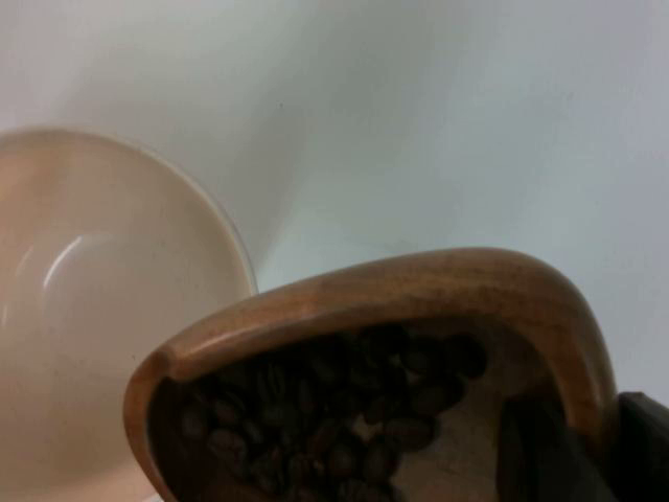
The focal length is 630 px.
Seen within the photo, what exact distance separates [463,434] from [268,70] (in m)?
0.364

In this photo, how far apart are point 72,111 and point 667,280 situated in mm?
363

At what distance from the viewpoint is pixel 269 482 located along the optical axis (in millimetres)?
128

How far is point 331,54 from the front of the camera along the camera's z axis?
414mm

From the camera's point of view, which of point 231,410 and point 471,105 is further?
point 471,105

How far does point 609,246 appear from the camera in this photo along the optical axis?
1.129 ft

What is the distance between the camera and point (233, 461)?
5.03 inches

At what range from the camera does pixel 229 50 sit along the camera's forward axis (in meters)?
0.447

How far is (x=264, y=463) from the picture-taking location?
12.6 centimetres

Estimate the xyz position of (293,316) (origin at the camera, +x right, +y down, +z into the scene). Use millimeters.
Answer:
(-7, 8, 109)

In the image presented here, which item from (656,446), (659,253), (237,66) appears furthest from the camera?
(237,66)

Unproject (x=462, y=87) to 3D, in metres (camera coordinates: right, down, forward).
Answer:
(0.076, -0.107, 0.375)

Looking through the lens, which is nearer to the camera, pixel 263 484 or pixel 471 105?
pixel 263 484

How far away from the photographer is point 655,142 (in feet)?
1.082

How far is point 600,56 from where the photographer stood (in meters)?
0.340

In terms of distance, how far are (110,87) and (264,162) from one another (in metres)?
0.112

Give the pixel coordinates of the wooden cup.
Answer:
(418, 303)

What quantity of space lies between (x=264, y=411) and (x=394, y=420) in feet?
0.082
